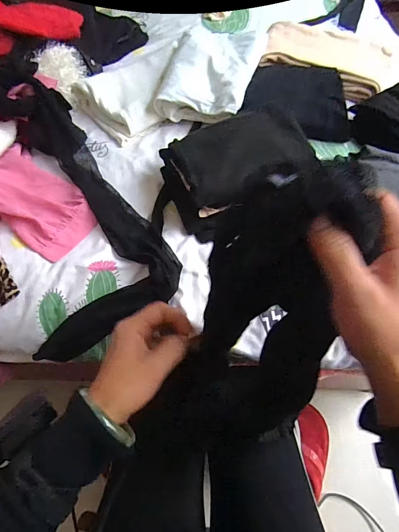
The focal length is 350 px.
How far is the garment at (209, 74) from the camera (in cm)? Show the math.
Edge pixels: (155, 109), (266, 34)
Physical size ≈ 24.8 cm
Size in the image = sqrt((266 - 155)^2 + (109 - 34)^2) = 134 px
Distance = focal length * physical size / size in the image = 350 * 24.8 / 134 = 64.8 cm
